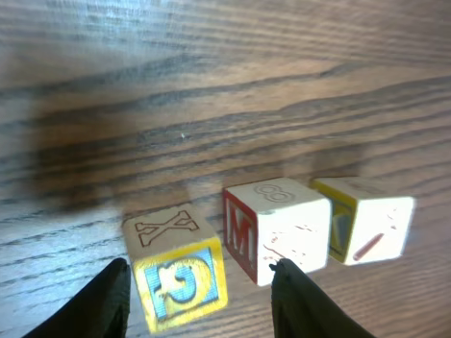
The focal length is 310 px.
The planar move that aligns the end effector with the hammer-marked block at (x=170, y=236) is 8 mm left and 4 mm up.
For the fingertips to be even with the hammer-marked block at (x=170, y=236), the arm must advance 14 mm.
